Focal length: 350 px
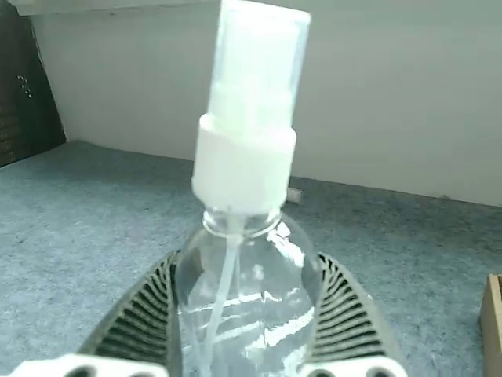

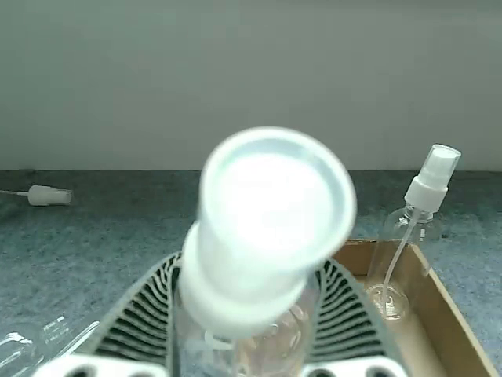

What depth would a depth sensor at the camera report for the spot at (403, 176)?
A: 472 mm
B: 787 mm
A
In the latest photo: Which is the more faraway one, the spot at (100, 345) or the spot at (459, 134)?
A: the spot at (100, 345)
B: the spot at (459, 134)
B
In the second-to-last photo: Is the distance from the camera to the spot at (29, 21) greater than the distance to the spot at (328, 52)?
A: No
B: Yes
B
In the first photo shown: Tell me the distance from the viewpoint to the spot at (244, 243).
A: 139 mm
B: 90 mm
B
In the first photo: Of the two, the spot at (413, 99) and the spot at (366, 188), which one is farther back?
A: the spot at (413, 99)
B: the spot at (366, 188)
B
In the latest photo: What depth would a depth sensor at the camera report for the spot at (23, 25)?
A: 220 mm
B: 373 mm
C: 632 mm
B
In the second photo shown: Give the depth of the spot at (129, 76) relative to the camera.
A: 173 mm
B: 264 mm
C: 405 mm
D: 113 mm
C
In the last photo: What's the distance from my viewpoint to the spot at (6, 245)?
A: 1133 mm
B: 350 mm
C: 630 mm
B
